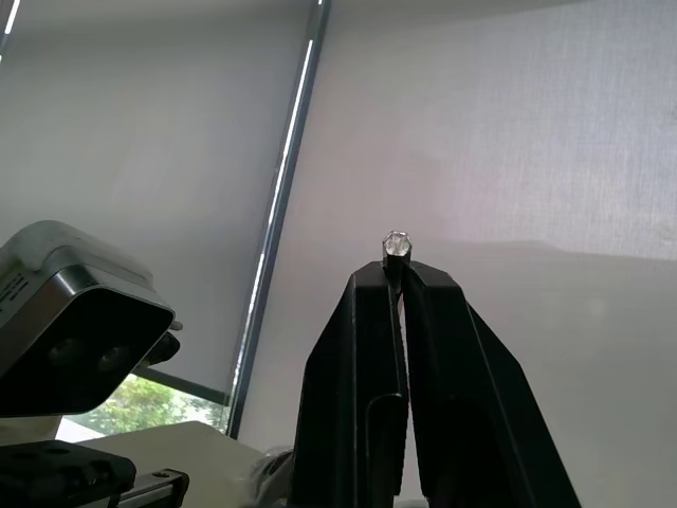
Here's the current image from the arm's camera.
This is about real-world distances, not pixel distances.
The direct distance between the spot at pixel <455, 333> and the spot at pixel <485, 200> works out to 59.3 centimetres.
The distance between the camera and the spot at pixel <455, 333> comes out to 6.8 centimetres.
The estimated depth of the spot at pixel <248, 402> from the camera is 75.2 centimetres.
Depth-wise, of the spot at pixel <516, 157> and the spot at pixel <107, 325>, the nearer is the spot at pixel <107, 325>.
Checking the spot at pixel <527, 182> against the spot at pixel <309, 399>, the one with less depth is the spot at pixel <309, 399>.
